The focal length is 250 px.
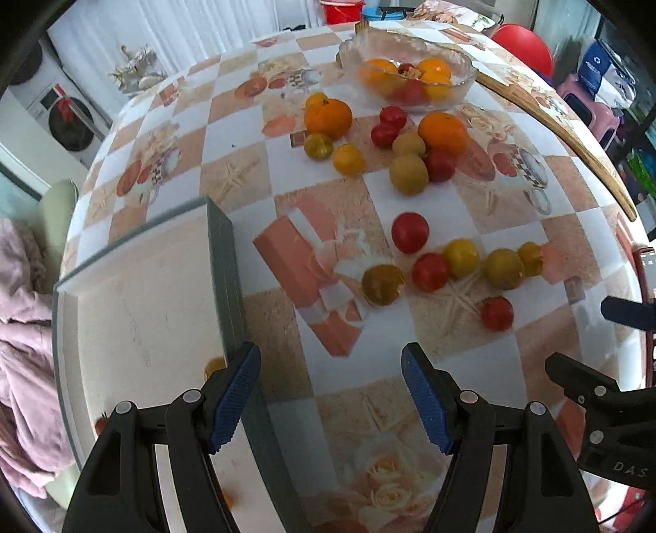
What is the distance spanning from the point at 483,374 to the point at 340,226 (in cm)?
12.8

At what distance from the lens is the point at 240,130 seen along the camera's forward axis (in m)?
0.20

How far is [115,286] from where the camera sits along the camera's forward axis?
16.0 centimetres

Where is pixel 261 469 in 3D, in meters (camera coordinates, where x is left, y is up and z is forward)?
(0.032, -0.088, 0.091)

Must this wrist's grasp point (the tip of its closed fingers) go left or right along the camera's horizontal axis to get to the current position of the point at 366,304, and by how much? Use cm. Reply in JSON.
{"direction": "right", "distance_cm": 2.0}

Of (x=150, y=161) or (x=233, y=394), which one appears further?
(x=150, y=161)

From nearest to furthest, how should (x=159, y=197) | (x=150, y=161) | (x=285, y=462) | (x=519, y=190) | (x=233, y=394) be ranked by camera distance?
1. (x=233, y=394)
2. (x=285, y=462)
3. (x=519, y=190)
4. (x=159, y=197)
5. (x=150, y=161)

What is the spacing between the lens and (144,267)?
0.529 ft

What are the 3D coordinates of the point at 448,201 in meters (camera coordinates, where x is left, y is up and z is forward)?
(-0.081, 0.054, 0.155)

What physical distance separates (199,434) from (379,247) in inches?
5.24

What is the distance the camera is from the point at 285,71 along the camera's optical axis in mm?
227

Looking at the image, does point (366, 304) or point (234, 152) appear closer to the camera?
point (366, 304)

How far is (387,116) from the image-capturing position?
164 mm

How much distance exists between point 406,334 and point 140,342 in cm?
18.4

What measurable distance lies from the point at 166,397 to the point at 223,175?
6.88 inches

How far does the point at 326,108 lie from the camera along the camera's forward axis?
0.510 ft

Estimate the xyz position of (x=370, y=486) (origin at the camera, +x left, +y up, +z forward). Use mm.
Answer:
(-23, -120, 111)

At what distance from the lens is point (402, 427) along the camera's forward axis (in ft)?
0.39

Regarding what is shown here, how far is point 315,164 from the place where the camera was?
0.17 meters

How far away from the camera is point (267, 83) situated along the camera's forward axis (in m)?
0.22

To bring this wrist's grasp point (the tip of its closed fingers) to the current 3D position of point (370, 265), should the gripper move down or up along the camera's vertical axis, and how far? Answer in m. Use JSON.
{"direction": "up", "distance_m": 0.043}

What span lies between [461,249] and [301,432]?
13.6 centimetres

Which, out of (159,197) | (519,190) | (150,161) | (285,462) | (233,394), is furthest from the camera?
(150,161)

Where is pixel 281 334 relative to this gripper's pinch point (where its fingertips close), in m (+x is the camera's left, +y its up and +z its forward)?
(0.028, 0.004, 0.011)

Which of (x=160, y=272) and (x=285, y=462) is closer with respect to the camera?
(x=285, y=462)

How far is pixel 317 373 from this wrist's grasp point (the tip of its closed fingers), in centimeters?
1.8

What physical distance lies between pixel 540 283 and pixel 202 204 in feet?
0.75
